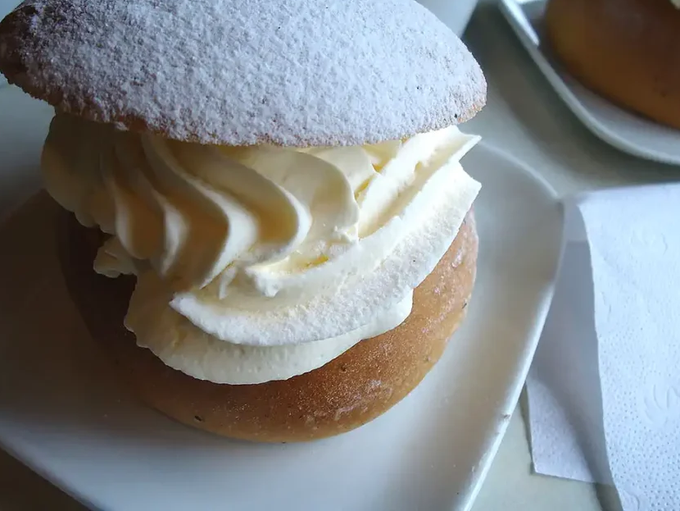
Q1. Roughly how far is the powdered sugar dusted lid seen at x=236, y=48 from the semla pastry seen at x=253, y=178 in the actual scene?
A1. 27 millimetres

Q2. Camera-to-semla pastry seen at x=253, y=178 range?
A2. 168 millimetres

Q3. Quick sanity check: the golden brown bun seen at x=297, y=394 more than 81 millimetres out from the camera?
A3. yes

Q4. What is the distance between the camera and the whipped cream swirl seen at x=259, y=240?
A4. 171 millimetres

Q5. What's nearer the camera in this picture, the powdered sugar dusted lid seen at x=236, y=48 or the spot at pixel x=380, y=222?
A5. the powdered sugar dusted lid seen at x=236, y=48

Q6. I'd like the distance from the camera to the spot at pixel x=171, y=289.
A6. 168 millimetres

